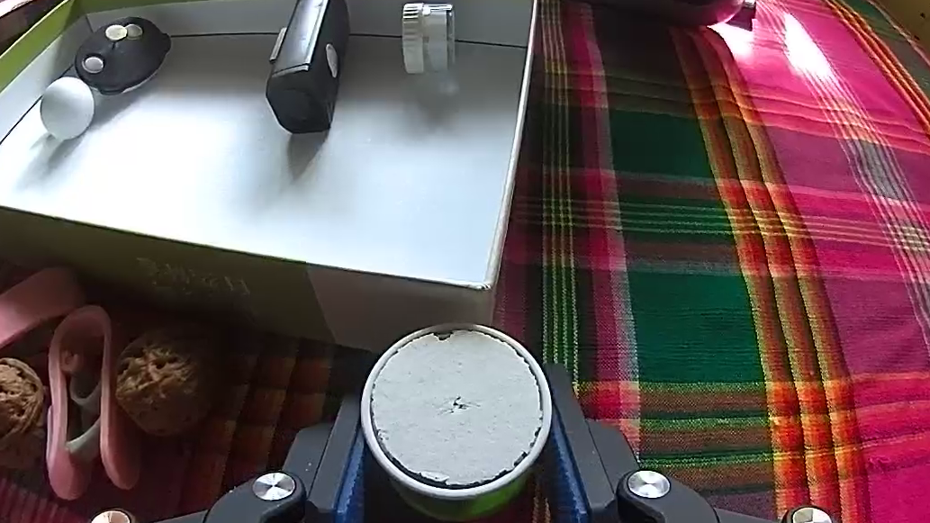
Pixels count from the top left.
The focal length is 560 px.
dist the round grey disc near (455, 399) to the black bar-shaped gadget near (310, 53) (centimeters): 13
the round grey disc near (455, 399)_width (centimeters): 3
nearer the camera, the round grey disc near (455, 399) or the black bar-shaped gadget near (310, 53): round grey disc
